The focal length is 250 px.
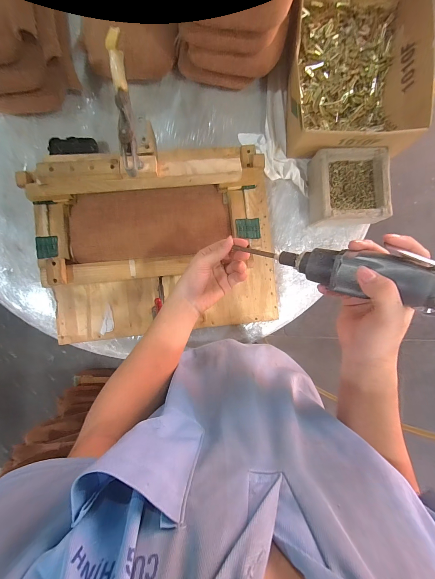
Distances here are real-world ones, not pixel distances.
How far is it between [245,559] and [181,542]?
41mm

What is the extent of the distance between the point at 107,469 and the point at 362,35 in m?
0.992

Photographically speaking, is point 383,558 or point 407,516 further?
point 407,516

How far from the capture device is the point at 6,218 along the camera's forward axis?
0.606 m

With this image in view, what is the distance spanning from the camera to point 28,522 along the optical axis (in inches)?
7.91

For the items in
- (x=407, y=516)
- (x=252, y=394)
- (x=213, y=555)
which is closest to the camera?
(x=213, y=555)

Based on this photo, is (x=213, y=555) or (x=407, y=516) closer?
(x=213, y=555)

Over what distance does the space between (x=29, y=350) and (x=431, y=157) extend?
2603mm

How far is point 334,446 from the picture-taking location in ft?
0.831

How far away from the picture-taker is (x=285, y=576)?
142 mm

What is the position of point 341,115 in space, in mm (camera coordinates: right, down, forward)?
(320, -448, 650)

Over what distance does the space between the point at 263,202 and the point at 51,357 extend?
4.619ft

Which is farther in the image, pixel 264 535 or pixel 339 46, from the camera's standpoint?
pixel 339 46

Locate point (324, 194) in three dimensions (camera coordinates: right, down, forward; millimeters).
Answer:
(250, -222, 592)

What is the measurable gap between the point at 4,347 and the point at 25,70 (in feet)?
4.601

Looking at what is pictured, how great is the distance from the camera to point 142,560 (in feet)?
0.483

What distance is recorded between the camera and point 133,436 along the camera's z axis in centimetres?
21.4

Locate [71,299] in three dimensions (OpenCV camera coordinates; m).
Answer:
(-0.351, 0.024, 0.608)

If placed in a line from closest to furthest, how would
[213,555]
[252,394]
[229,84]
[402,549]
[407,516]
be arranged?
1. [213,555]
2. [402,549]
3. [407,516]
4. [252,394]
5. [229,84]

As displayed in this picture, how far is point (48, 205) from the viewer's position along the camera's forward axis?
562 mm

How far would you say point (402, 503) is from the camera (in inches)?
7.65

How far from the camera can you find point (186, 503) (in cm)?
17.2

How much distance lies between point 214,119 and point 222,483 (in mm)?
739
